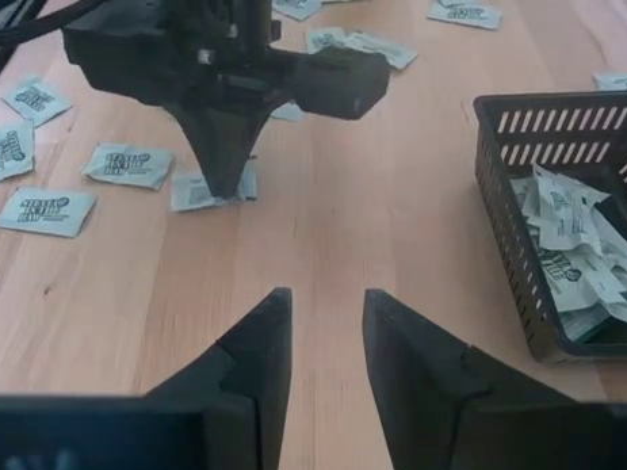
> Vertically, in the gripper's view, how far is the black bin at (622, 140) from the jaws' center line? Roughly is fine.
23mm up
> Along the gripper's pointing direction, how far is the fingertip plane from the black bin at (622, 140)? Roughly is fine.
179mm
> Right or left: which way to slide the gripper toward the black bin at (622, 140)?
right
